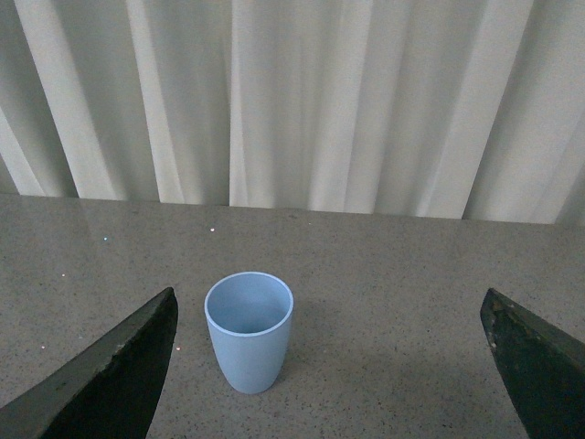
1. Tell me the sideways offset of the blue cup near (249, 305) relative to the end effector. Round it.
5 centimetres to the left
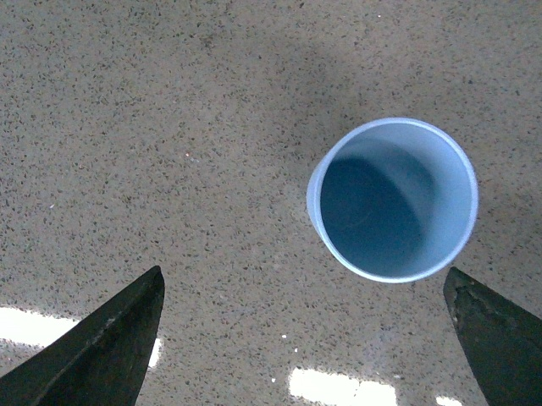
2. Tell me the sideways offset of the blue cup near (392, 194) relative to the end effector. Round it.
8 centimetres to the right
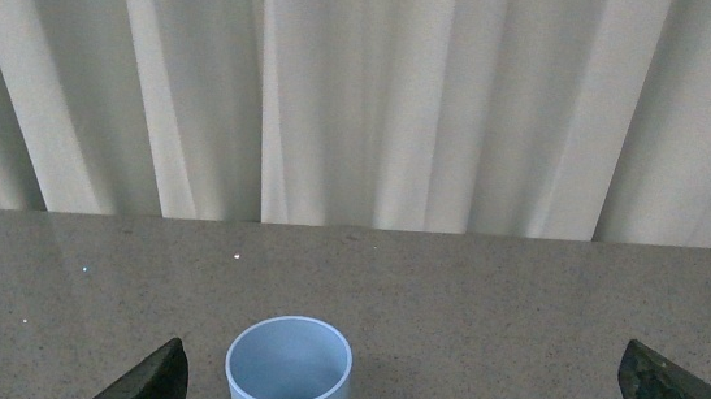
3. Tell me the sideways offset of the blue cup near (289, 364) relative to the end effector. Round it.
5 centimetres to the left
